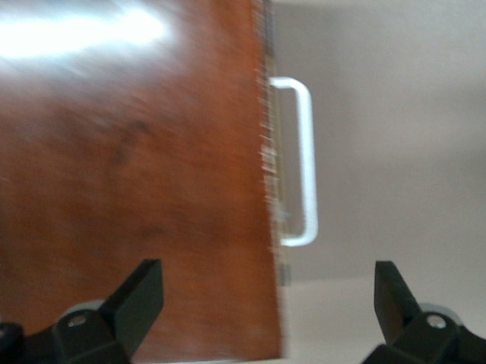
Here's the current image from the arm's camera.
[request] Which way to the handle at (305, 238) from the tool tip, left or right?
[reply] right
[request] How far away along the pointing direction is the handle at (305, 238) from the gripper fingertips in inches? Digits only.
[reply] 14.3
